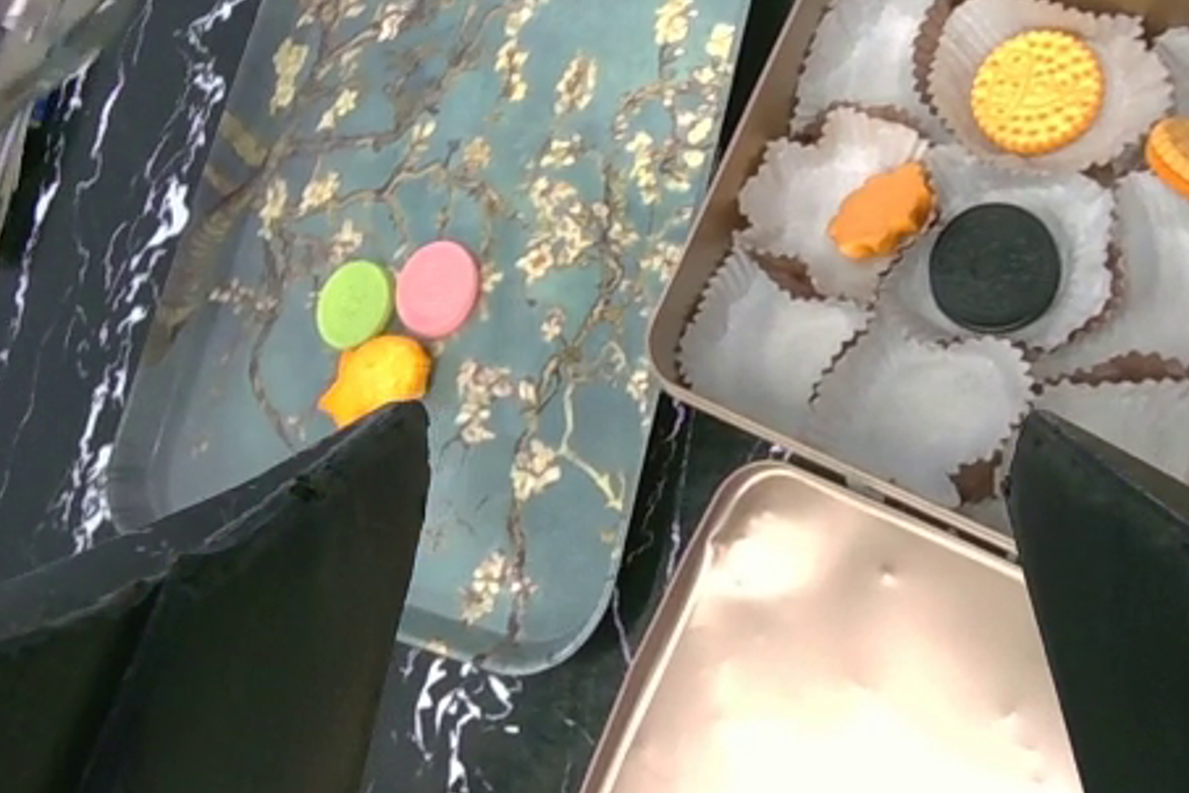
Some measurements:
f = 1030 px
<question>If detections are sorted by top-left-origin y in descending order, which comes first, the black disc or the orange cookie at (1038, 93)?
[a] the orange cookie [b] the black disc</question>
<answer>[b] the black disc</answer>
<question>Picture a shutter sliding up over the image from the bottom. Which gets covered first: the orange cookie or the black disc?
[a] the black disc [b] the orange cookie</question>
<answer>[a] the black disc</answer>
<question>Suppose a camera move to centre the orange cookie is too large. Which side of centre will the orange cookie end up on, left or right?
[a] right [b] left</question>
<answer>[b] left</answer>
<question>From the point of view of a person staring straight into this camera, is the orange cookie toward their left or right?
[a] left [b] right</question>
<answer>[a] left</answer>
